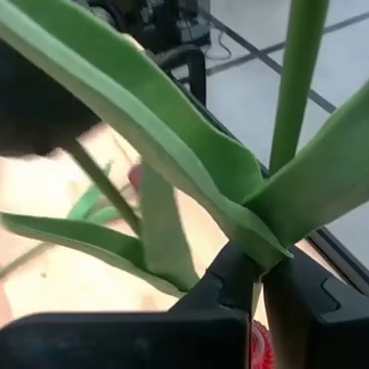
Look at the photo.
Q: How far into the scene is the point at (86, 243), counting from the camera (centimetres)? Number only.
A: 11
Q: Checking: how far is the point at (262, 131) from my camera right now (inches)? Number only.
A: 66
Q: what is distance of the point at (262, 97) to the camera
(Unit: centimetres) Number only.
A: 184
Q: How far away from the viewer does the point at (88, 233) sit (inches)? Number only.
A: 4
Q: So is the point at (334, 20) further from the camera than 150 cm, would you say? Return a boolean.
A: true
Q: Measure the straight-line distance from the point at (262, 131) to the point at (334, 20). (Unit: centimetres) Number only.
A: 139
